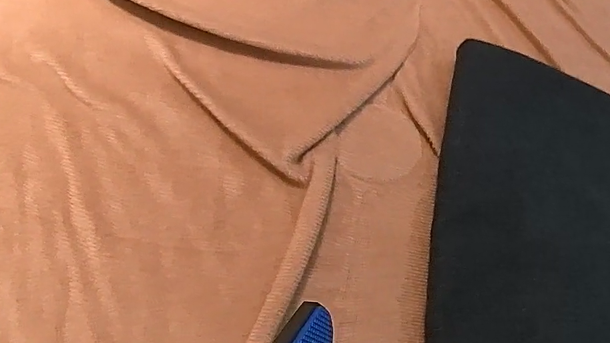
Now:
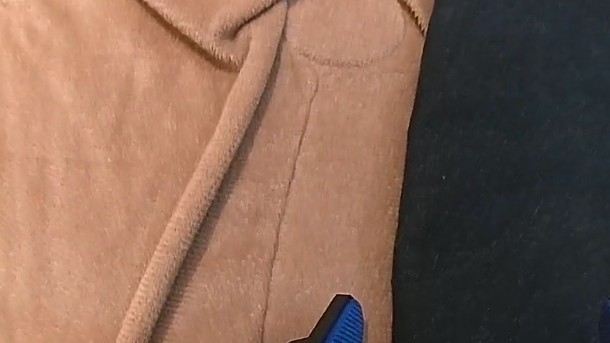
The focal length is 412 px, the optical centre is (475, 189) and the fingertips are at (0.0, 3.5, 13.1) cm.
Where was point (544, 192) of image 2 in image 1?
[529, 270]
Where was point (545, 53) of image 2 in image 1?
[528, 163]
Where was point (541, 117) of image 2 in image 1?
[527, 213]
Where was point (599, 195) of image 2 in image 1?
[570, 270]
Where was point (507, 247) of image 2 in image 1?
[506, 309]
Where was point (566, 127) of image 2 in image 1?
[545, 219]
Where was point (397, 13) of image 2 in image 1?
[416, 139]
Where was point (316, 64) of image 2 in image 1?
[361, 182]
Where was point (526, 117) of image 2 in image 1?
[516, 214]
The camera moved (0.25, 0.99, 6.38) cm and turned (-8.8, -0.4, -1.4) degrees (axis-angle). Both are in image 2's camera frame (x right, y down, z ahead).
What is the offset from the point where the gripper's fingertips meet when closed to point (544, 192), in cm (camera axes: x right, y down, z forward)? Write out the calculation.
Same point in image 1: (529, 270)
Lens distortion: too large to triangulate
Depth by eye ≈ 15.0 cm
Right of the camera = (x - centre x) · depth / focal length = (544 - 475) · 15.0 / 412 = 2.5 cm
Down from the camera = (y - centre y) · depth / focal length = (192 - 189) · 15.0 / 412 = 0.1 cm
From the fingertips = (right, down, depth) - fingertips = (2.5, 0.1, 15.0) - (0.0, 3.5, 13.1) = (2.5, -3.4, 1.9) cm
If I closed now, would that point be between the fingertips? no
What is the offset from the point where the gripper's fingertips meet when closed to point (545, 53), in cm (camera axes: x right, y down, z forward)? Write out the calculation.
Same point in image 1: (528, 163)
Lens distortion: too large to triangulate
Depth by eye ≈ 16.7 cm
Right of the camera ≈ 3.0 cm
Down from the camera ≈ -5.8 cm
From the fingertips = (right, down, depth) - fingertips = (3.0, -5.8, 16.7) - (0.0, 3.5, 13.1) = (3.0, -9.3, 3.6) cm
If I closed now, would that point be between the fingertips? no
